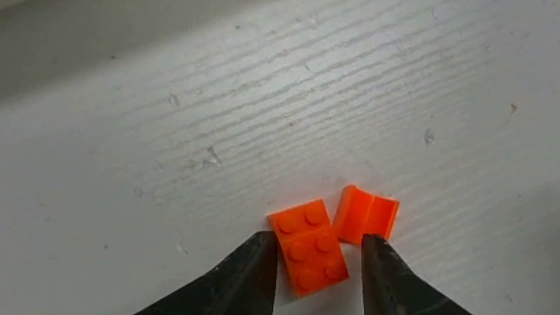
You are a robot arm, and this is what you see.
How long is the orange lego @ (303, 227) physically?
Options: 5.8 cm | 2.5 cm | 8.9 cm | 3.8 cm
2.5 cm
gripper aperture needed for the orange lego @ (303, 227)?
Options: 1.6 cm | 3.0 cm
1.6 cm
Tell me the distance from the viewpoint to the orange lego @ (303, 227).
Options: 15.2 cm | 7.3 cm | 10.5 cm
15.2 cm
